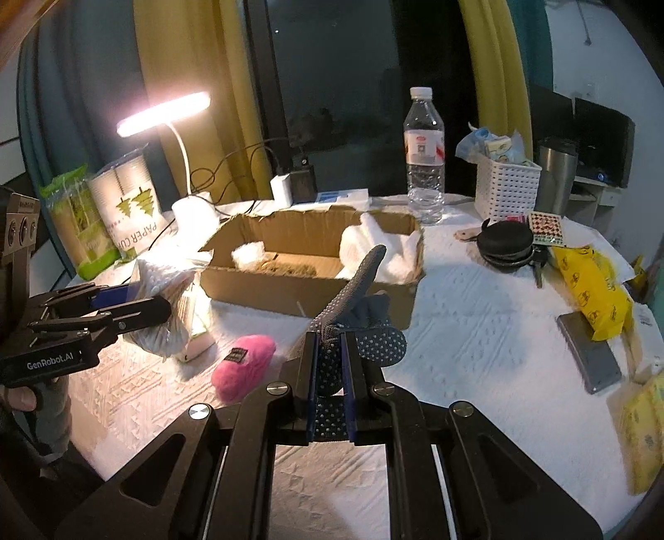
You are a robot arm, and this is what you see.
(1) What's the distance to pixel (430,81) from the camera position? Roughly is fine. Spell it out.
Solution: seventy-one centimetres
(2) What's the distance to pixel (368,467) from the camera position? Roughly is fine. Spell it out.
Solution: fifteen centimetres
(3) What's the distance to pixel (255,328) from the camera position? Roughly is fine. Spell it out.
Solution: twenty-seven centimetres
(4) What's the distance to pixel (209,163) from the camera position? Roughly is fine. Spell it out.
Solution: fifty-eight centimetres
(5) What's the distance to pixel (219,430) from the camera position? Roughly is fine. Spell it out.
Solution: six centimetres
(6) What's the distance to pixel (285,89) from the camera position? Roughly is fine. Spell it out.
Solution: sixty-eight centimetres
(7) Guess how far pixel (412,257) is from the lens. Roughly is fine. Spell it out.
Solution: twenty-four centimetres
